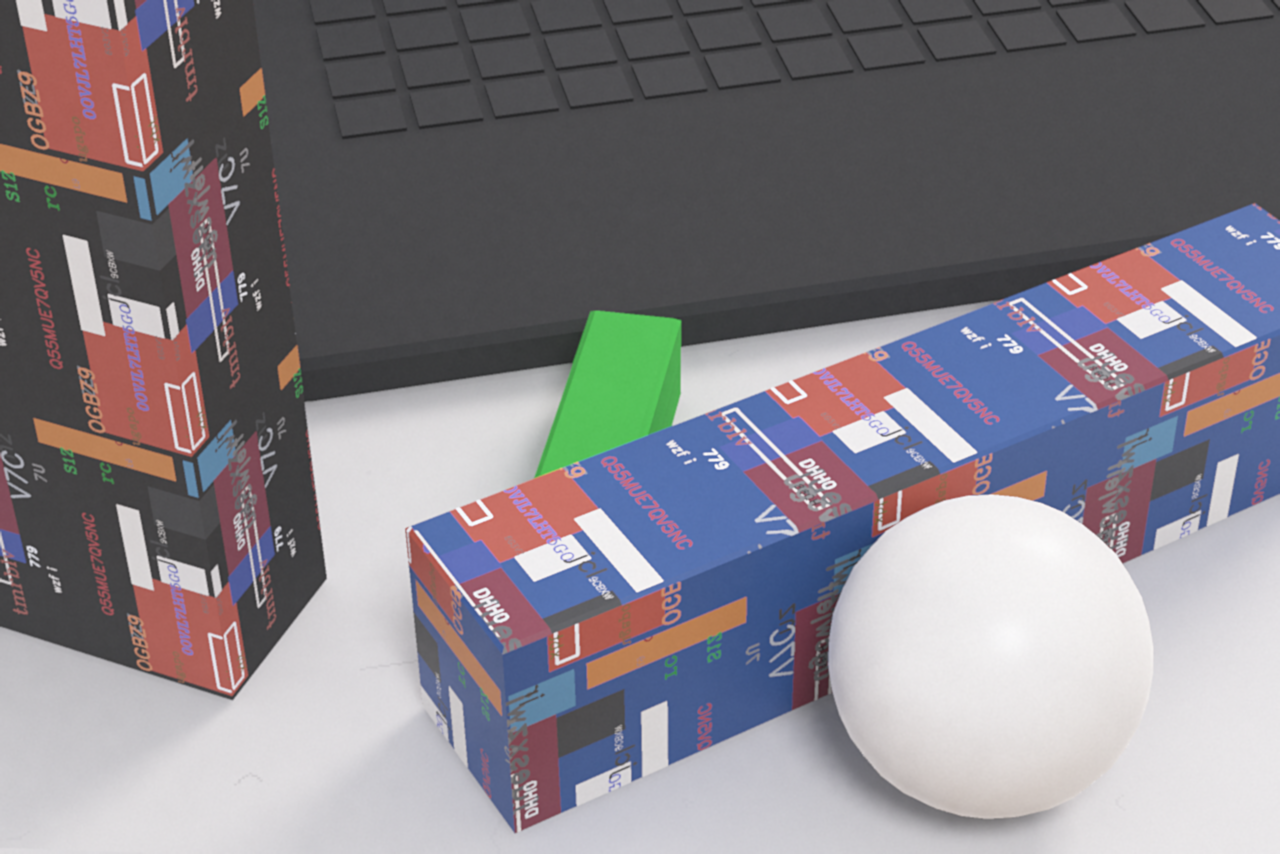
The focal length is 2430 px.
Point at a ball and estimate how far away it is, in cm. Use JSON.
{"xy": [990, 656], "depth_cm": 40.2}
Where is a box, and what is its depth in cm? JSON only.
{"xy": [793, 483], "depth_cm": 43.9}
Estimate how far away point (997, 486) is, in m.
0.453
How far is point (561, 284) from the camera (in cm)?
54.7
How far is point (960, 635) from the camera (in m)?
0.404
